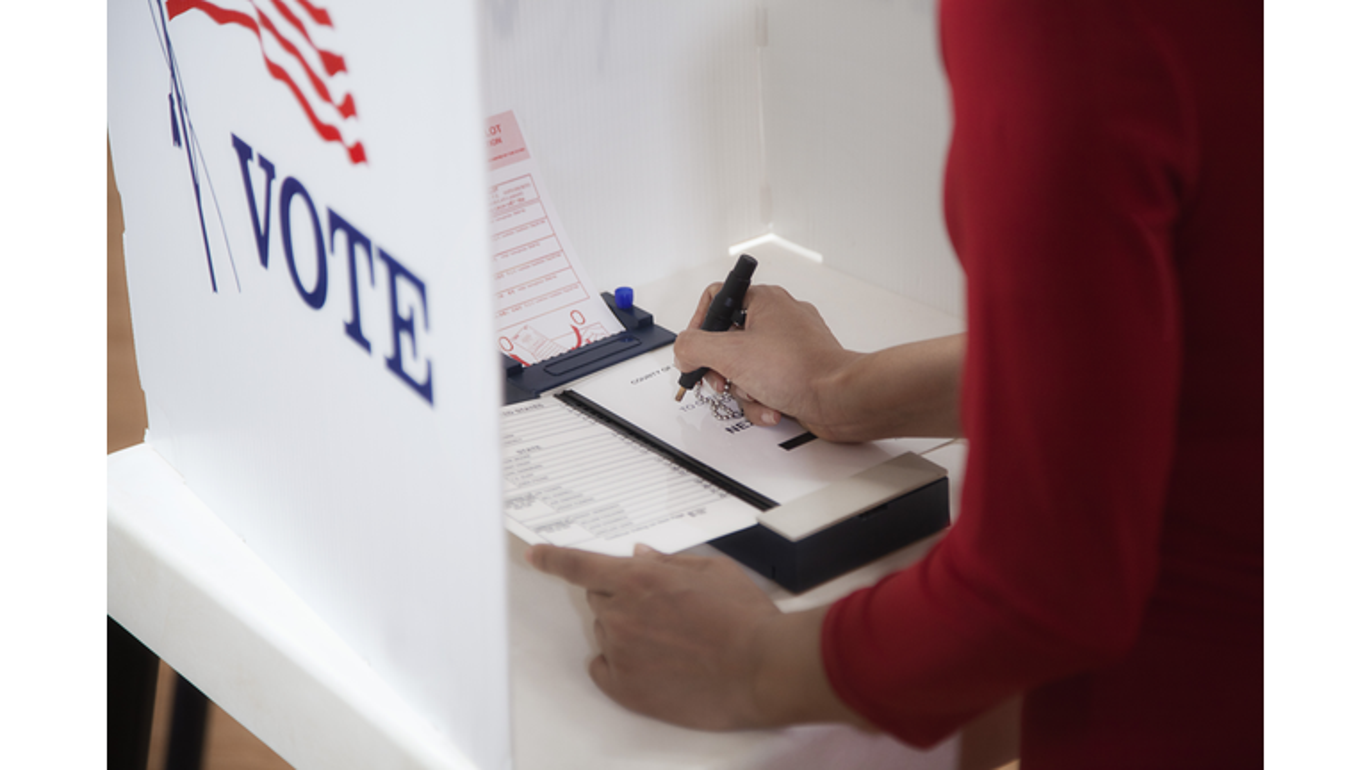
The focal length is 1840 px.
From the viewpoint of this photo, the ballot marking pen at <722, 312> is 50 in away.
